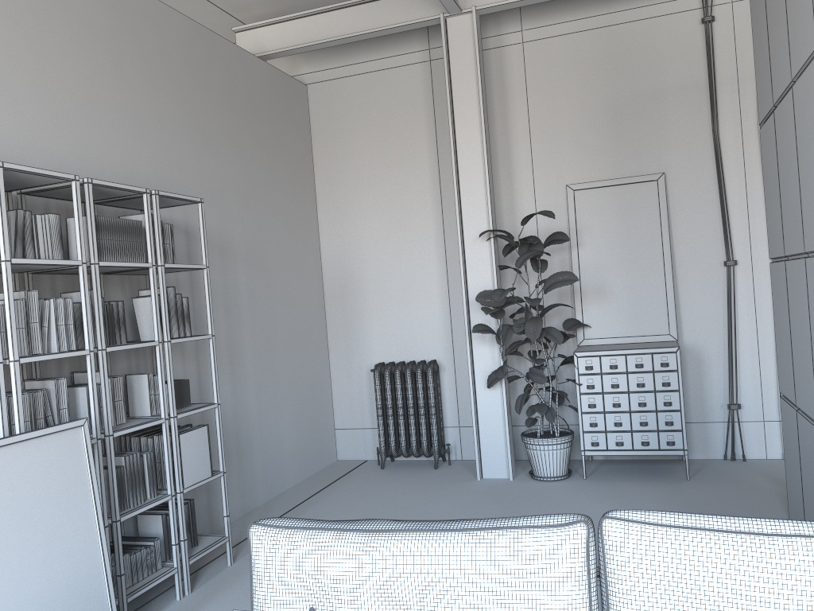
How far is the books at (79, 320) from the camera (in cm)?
363.7
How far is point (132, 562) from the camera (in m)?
3.762
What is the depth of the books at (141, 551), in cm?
384.8
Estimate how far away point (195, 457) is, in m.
4.102
